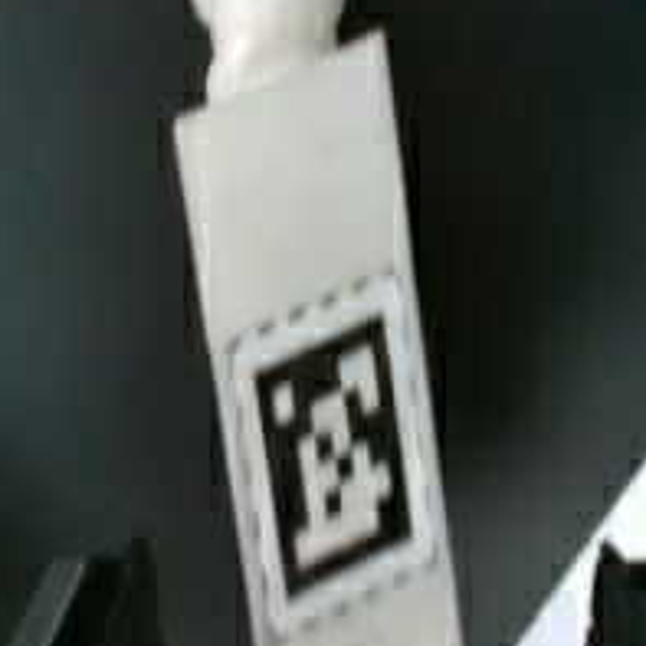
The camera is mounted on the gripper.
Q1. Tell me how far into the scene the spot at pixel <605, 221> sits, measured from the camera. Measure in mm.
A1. 106 mm.

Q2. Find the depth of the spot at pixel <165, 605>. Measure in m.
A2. 0.108 m.

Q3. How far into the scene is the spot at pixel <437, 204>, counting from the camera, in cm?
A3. 10.5 cm.

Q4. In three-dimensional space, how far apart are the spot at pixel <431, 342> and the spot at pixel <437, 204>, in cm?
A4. 1.6 cm.

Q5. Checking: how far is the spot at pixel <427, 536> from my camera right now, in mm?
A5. 77 mm.

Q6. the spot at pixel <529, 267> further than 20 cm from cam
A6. No.

